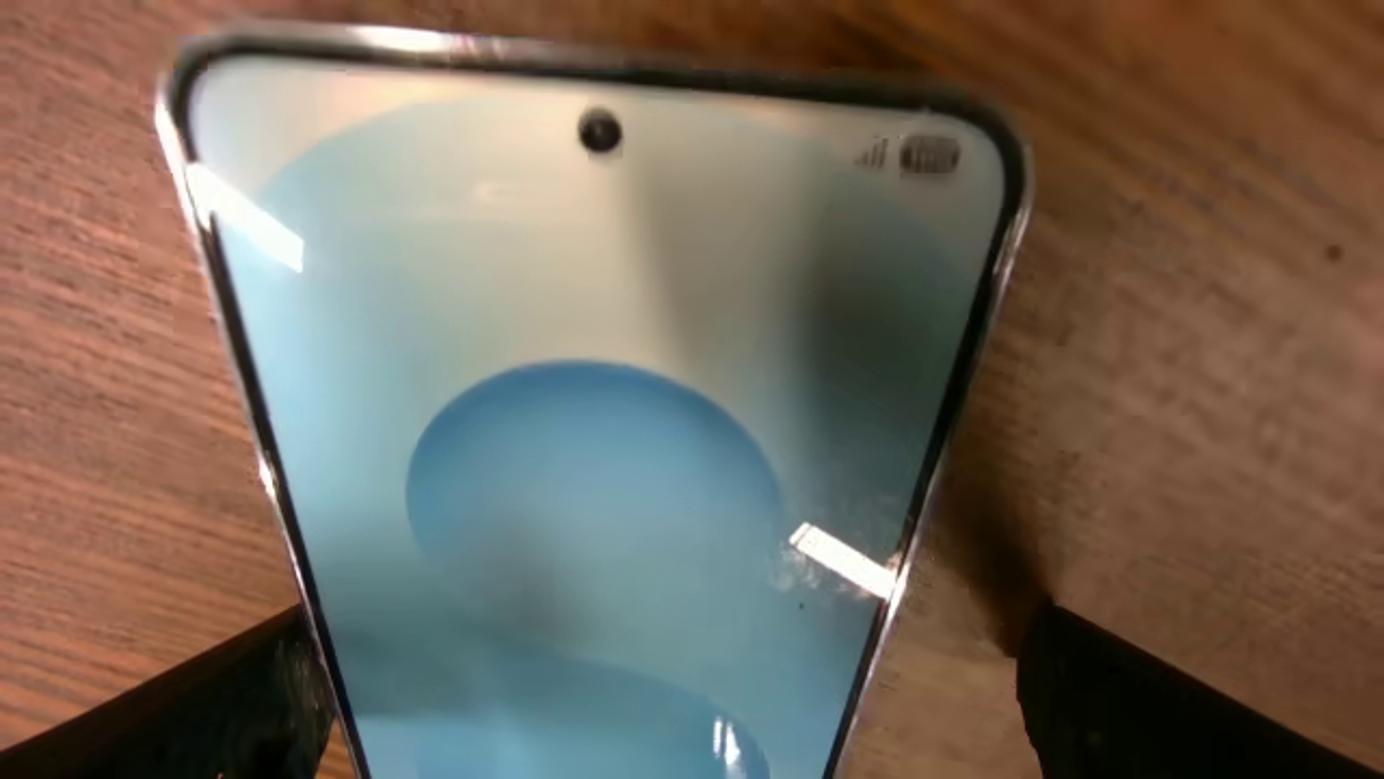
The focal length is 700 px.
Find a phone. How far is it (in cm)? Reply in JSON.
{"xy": [608, 280], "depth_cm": 6.6}
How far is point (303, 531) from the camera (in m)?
0.081
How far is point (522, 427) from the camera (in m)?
0.074
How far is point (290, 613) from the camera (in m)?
0.086
